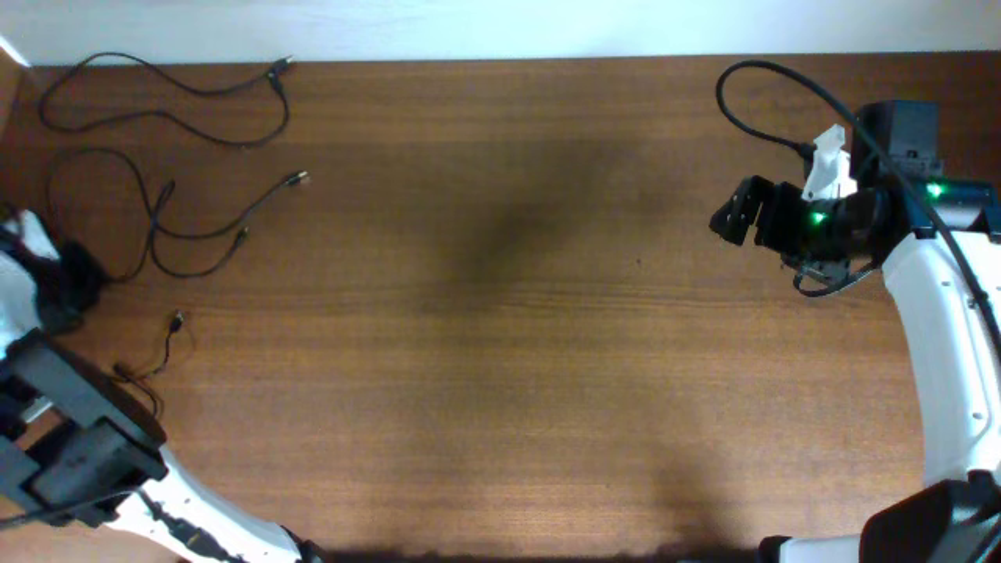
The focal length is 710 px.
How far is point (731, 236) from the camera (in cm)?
69.1
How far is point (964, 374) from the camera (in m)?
0.443
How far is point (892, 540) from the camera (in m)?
0.456
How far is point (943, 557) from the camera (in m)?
0.411
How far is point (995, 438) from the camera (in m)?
0.420
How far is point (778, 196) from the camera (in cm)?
67.6
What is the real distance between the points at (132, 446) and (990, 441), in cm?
56.6
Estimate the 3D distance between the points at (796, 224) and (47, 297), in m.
0.754
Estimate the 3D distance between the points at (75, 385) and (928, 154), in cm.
66.5
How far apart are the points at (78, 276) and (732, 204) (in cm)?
72.1
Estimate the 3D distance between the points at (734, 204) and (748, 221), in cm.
4.6
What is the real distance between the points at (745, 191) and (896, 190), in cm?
17.9
